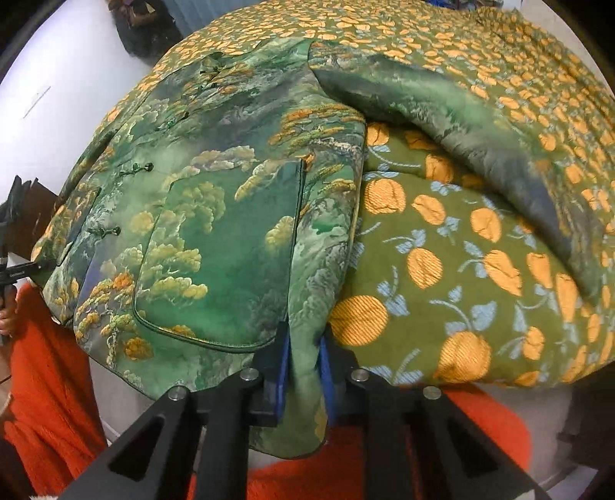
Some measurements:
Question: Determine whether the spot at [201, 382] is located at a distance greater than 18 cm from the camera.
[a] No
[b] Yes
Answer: [a] No

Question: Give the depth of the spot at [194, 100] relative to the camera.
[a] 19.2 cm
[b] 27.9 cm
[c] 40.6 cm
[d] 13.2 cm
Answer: [b] 27.9 cm

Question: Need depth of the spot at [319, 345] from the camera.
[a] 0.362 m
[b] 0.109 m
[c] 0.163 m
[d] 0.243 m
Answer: [b] 0.109 m

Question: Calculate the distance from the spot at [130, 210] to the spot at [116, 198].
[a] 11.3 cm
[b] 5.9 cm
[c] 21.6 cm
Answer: [b] 5.9 cm

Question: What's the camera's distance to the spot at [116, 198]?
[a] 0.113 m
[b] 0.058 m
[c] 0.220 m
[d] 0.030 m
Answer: [c] 0.220 m

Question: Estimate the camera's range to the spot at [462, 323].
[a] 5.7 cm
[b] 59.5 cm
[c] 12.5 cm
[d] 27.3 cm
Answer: [c] 12.5 cm

